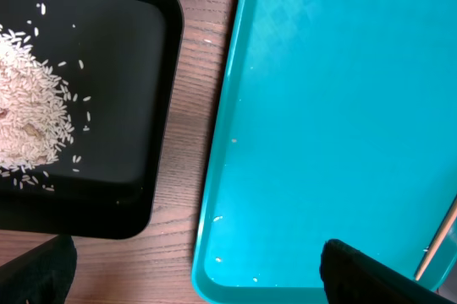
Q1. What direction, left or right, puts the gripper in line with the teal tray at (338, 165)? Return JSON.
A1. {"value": "right"}

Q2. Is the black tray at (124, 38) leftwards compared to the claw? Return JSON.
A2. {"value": true}

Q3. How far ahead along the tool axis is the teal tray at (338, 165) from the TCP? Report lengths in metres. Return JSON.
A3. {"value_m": 0.160}

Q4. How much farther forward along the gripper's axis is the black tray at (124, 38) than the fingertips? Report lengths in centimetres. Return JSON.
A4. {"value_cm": 14.5}

